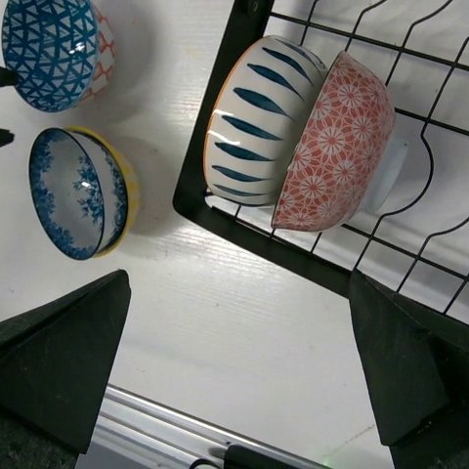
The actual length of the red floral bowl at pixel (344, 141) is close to 9.5 centimeters.
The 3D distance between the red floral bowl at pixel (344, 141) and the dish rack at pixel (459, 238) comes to 14.8 centimeters.
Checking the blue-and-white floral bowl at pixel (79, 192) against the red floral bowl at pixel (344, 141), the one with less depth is the red floral bowl.
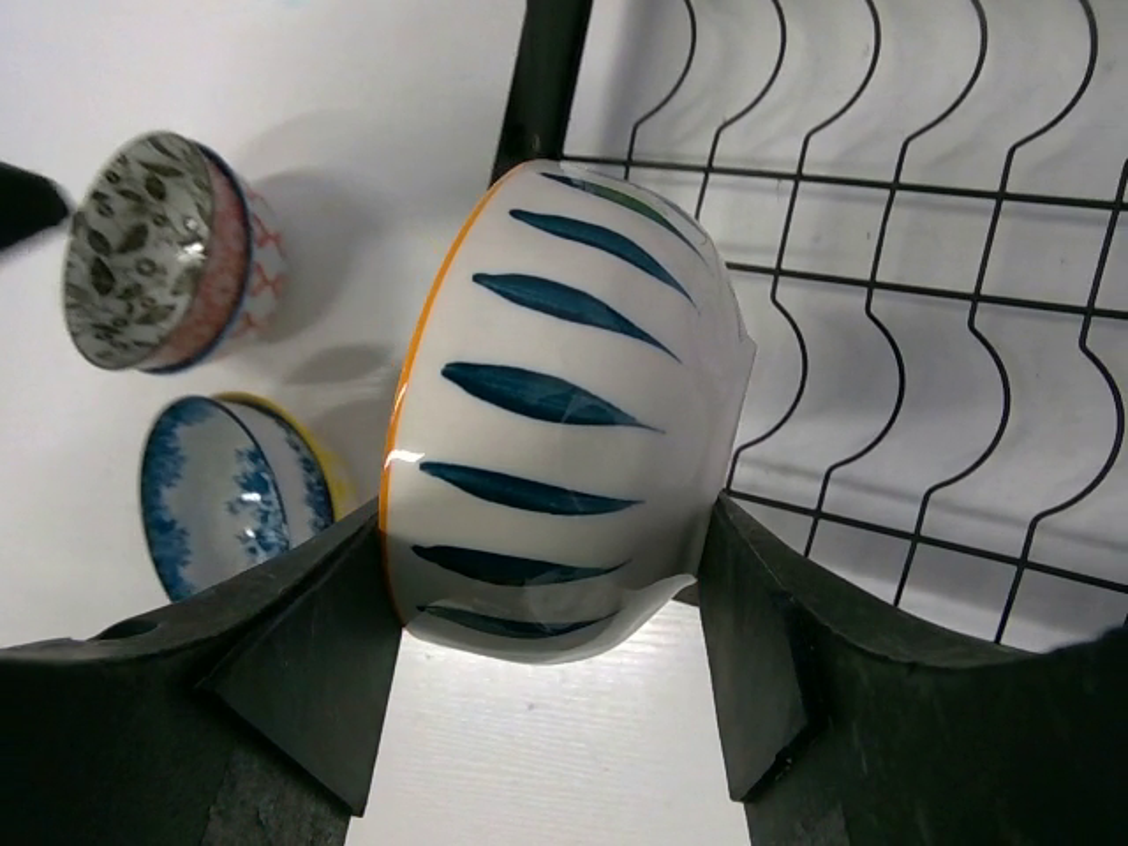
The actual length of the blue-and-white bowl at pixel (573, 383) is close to 9.1 centimeters.
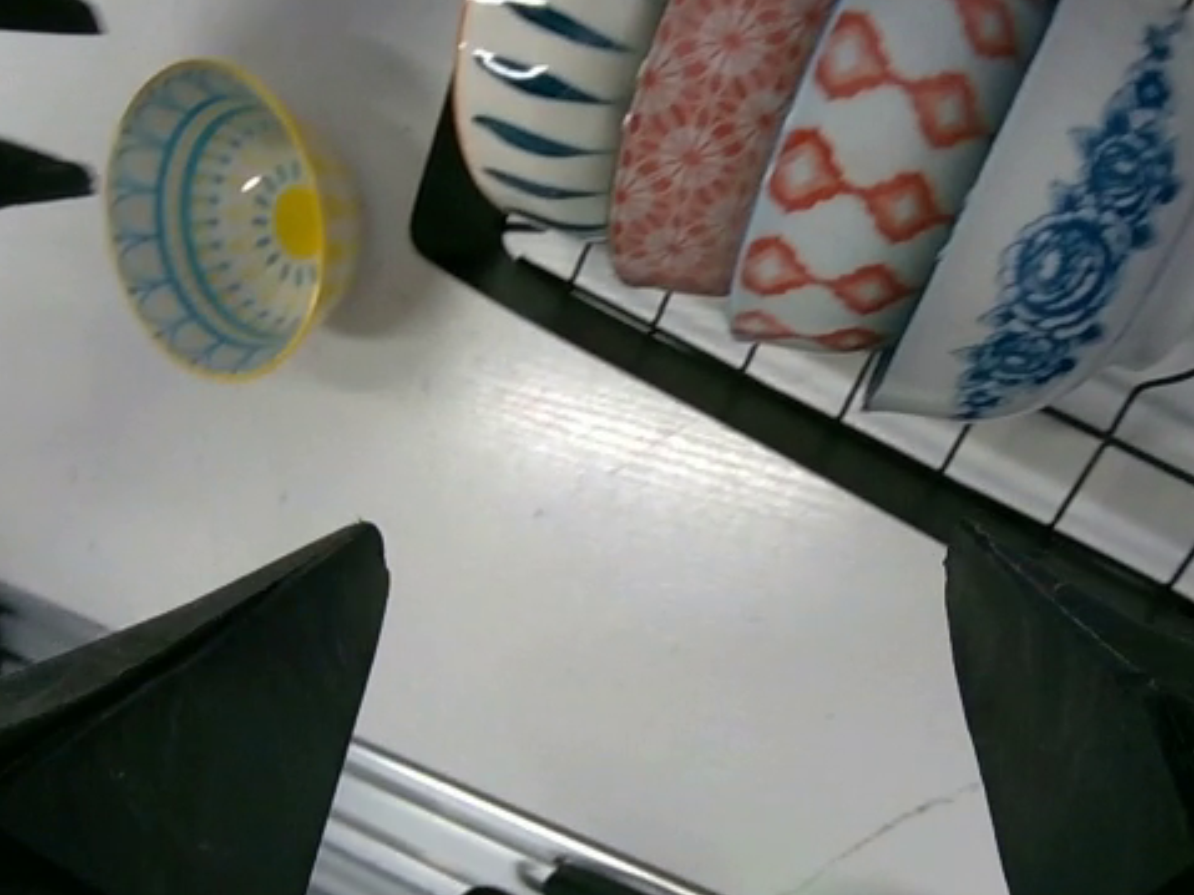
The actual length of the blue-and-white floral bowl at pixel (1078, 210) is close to 8.9 centimeters.
